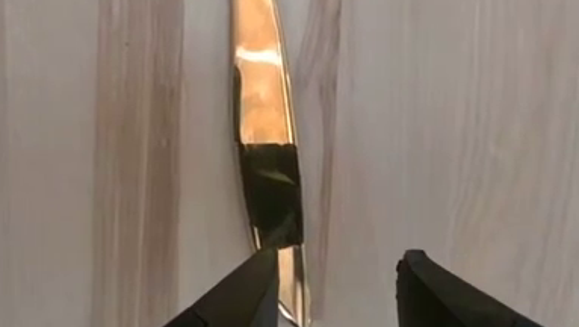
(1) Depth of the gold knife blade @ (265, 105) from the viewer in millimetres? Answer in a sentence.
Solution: The gold knife blade @ (265, 105) is at a depth of 148mm.
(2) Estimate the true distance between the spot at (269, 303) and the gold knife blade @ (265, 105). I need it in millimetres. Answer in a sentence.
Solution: The Euclidean distance from the spot at (269, 303) to the gold knife blade @ (265, 105) measures 77mm.
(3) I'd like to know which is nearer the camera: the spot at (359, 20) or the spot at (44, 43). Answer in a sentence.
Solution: Comparing the spot at (359, 20) and the spot at (44, 43), the smaller distance from the camera belongs to the spot at (44, 43).
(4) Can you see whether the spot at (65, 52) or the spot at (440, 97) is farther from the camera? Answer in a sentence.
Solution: Of the spot at (65, 52) and the spot at (440, 97), the more remote from the camera is the spot at (440, 97).
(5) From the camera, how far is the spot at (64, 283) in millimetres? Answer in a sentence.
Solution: Along the camera's viewing axis, the spot at (64, 283) is 140mm out.
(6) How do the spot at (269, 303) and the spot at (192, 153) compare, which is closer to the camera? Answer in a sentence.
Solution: From the camera's viewpoint, the closer of the spot at (269, 303) and the spot at (192, 153) is the spot at (269, 303).
